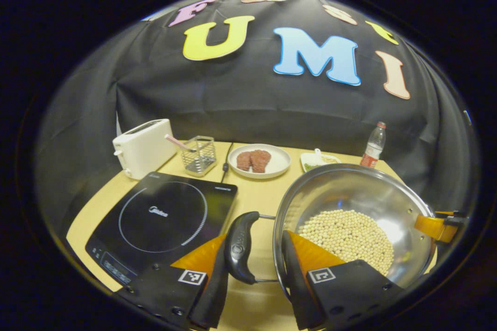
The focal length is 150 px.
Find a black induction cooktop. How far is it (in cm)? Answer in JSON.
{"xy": [168, 216], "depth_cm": 25.2}
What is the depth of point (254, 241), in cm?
28.2
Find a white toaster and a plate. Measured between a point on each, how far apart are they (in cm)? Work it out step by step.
White toaster: pixel (144, 150), depth: about 41.0 cm
Plate: pixel (280, 161), depth: about 56.0 cm
Difference in the image plane: about 48.4 cm
Depth difference = 56.0 - 41.0 = 15.0 cm
Total distance = sqrt(difference in the image plane^2 + depth difference^2) = sqrt(48.4^2 + 15.0^2) = 50.7 cm
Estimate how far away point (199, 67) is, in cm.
48.4
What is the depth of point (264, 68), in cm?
46.7
